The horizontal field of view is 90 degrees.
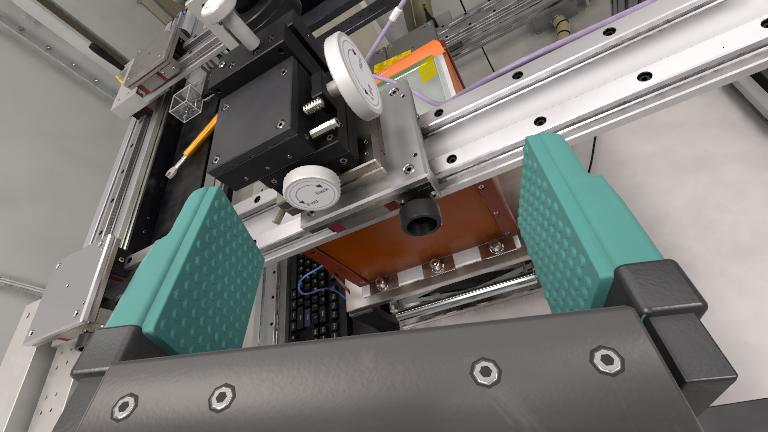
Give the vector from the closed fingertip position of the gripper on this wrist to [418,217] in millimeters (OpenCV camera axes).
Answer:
(24, 5, 111)

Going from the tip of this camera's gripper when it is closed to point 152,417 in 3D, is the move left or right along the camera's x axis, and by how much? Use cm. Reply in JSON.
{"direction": "left", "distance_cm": 3.6}

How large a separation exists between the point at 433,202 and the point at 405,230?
0.085ft

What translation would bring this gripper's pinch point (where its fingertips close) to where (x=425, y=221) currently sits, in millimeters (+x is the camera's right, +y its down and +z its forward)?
(30, 7, 129)

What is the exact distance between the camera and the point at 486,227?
1.610 ft

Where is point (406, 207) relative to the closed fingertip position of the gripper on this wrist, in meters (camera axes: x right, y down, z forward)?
(0.017, -0.002, 0.116)

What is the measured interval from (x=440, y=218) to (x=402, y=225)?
2.5 centimetres

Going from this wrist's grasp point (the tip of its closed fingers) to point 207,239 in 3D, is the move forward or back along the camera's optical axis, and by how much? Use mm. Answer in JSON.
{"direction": "back", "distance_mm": 20}

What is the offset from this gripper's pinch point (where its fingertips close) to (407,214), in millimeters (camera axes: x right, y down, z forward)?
(17, 3, 113)

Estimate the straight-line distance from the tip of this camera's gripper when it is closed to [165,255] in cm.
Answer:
6.4

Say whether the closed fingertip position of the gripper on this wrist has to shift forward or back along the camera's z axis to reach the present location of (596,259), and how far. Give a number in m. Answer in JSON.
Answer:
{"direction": "back", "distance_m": 0.053}

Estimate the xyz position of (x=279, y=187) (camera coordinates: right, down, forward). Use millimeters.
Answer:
(-69, -19, 254)

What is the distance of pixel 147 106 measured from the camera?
714 mm

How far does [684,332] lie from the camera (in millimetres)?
65

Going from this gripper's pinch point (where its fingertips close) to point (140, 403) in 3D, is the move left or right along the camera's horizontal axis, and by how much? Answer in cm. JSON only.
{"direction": "left", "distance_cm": 3.9}

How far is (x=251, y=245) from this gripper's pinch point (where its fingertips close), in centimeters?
4.8

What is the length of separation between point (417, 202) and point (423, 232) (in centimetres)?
2.5

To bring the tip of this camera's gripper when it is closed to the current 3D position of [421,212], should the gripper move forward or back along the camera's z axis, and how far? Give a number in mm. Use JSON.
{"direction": "forward", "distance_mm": 109}

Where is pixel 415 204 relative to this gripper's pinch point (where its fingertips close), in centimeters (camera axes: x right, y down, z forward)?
(2.2, -0.4, 11.3)

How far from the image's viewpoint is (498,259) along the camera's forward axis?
1.685 ft
